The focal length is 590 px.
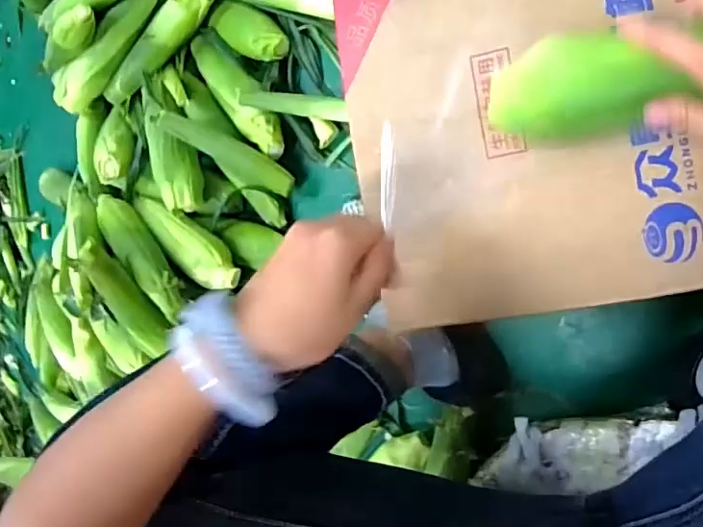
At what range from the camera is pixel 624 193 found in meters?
0.36

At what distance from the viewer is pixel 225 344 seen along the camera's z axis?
303 millimetres

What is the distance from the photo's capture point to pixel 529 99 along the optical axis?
1.107ft

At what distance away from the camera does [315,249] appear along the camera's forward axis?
316mm

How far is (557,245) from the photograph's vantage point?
384 millimetres

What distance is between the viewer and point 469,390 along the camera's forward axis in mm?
631

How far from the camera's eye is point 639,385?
0.57 metres

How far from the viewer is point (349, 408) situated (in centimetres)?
54.3

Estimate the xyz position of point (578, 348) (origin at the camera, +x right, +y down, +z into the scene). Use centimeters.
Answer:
(23.4, 9.4, 58.7)

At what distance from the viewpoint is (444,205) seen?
411 millimetres

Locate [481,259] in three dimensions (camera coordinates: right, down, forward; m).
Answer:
(0.091, -0.003, 0.410)

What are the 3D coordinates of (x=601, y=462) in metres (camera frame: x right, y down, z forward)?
(0.224, 0.198, 0.508)
